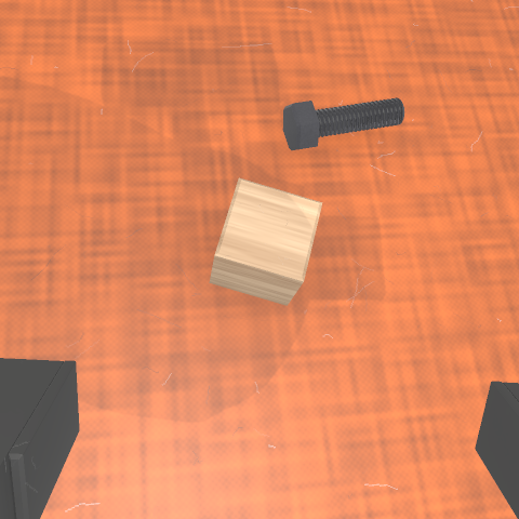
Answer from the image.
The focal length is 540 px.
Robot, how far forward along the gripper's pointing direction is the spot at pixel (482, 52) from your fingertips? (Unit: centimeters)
About 20.7 cm, forward only.

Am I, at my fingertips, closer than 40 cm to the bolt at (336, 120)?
yes

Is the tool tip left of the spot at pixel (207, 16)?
no

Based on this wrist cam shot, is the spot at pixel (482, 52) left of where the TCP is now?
no

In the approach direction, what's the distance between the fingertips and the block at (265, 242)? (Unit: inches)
Roughly 3.7 in.

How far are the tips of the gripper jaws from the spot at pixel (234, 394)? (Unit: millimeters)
roughly 103 mm

